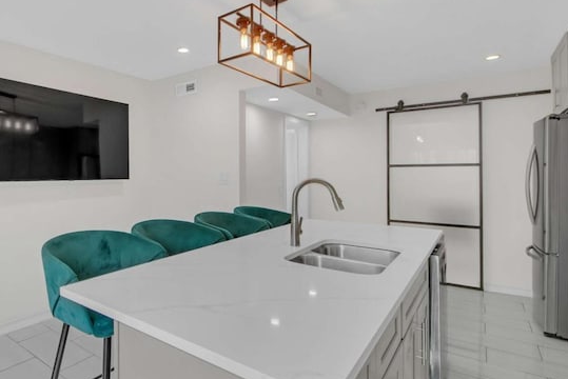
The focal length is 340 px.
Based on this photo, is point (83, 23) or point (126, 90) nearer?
point (83, 23)

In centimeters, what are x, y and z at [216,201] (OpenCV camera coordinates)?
(-71, 13, 347)

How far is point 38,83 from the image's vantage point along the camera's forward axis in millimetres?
2946

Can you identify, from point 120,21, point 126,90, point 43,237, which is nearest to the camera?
point 120,21

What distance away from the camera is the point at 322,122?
498cm

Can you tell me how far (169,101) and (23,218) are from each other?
6.06 ft

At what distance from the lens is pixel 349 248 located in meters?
1.90

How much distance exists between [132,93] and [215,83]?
3.43 feet

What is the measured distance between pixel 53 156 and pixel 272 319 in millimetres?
2996

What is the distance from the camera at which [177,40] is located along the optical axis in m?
2.80

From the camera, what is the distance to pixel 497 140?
3870 millimetres

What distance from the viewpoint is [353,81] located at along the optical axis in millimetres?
4080

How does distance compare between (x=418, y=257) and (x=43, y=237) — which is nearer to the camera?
(x=418, y=257)

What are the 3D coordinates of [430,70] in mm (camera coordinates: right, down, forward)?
(1533, -1251, 3659)

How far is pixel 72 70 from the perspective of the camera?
3.19 metres

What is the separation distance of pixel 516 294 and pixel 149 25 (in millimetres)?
4448

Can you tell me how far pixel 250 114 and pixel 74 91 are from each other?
5.99ft

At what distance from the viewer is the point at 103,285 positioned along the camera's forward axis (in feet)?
3.67

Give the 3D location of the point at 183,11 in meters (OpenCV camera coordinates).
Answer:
(-0.69, -1.22, 2.32)

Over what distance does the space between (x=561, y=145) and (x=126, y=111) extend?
3.97 meters

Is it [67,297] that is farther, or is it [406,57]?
[406,57]

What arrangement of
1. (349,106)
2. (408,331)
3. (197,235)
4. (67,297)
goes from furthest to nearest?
(349,106)
(197,235)
(408,331)
(67,297)

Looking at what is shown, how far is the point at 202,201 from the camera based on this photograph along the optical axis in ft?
11.7
